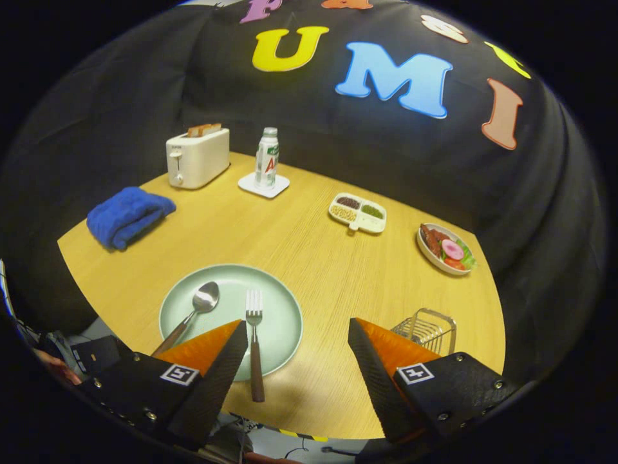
(1) Give me the depth of the bottle at <268, 158>.
Solution: About 54.7 cm.
(2) Give me the depth of the divided snack tray at <358, 212>.
Solution: About 53.7 cm.
(3) Give me the depth of the pale green plate at <277, 307>.
Solution: About 27.5 cm.
(4) Give me the depth of the folded blue towel at <128, 216>.
Solution: About 32.2 cm.
